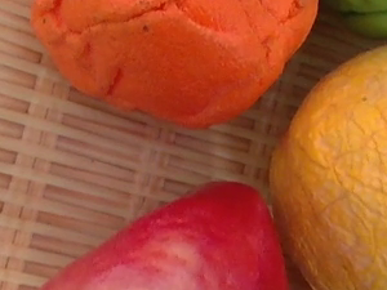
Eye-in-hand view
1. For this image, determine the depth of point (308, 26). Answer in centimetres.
11.0 cm.
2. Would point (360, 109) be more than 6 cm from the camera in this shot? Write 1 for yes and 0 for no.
1
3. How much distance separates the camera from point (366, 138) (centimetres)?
10.1 cm.
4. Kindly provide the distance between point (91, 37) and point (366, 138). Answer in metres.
0.057 m.
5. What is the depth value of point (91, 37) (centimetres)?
9.8 cm.
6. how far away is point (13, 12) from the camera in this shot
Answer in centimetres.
12.4 cm.
